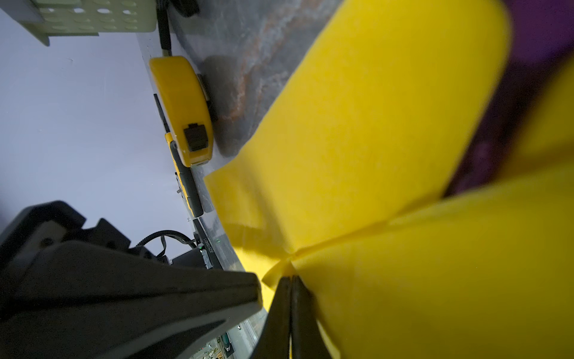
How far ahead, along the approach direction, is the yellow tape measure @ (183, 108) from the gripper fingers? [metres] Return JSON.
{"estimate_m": 0.052}

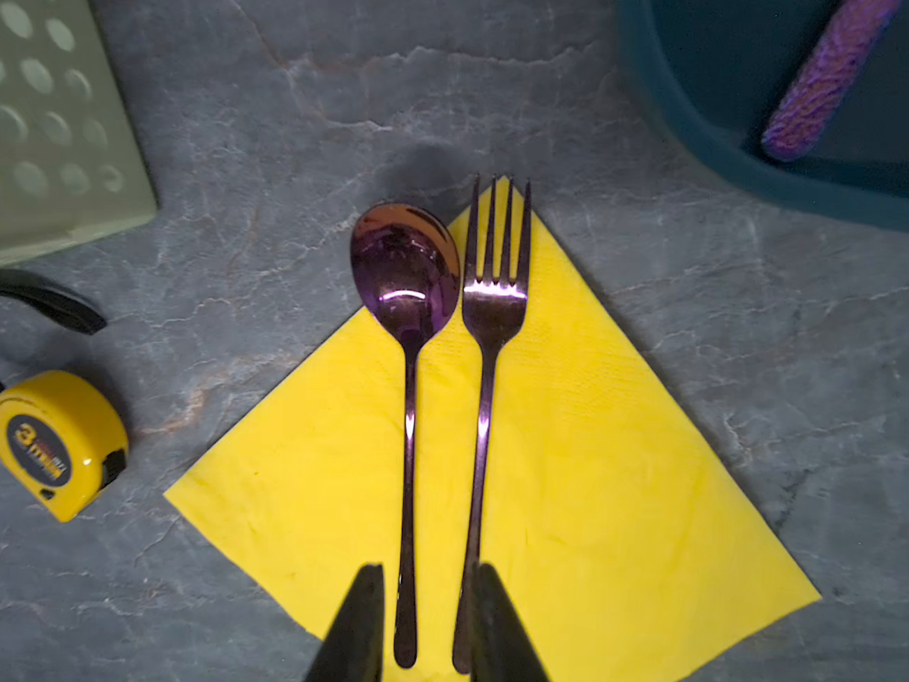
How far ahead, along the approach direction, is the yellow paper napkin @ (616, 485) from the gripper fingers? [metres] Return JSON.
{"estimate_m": 0.076}

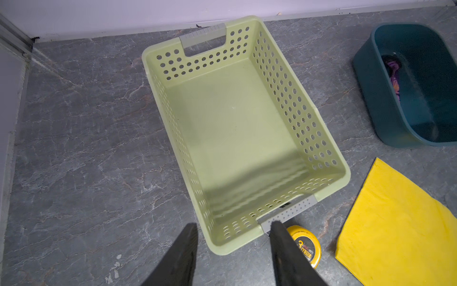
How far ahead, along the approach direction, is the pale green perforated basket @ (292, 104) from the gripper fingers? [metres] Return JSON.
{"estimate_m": 0.215}

